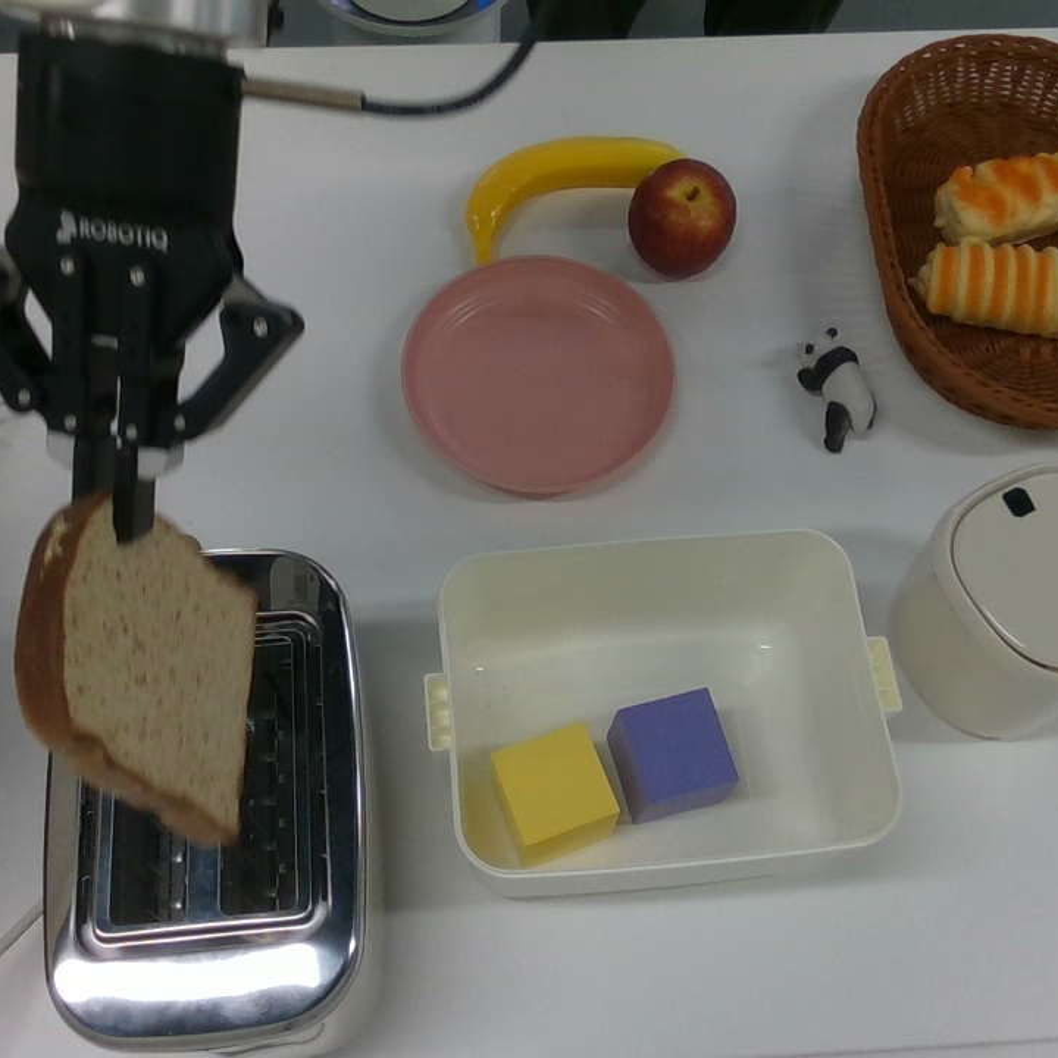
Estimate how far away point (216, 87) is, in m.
0.436
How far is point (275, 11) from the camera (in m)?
0.471
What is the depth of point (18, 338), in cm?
47.9
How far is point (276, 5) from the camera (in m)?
0.471
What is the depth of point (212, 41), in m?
0.438
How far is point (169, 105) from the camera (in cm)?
42.6
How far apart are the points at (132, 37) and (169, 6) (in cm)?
1.9
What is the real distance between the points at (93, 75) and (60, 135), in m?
0.022
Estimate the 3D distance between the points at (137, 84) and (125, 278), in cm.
6.6
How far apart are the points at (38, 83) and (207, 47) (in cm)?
5.6
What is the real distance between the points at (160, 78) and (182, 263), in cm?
6.3
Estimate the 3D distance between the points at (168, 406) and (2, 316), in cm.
6.6
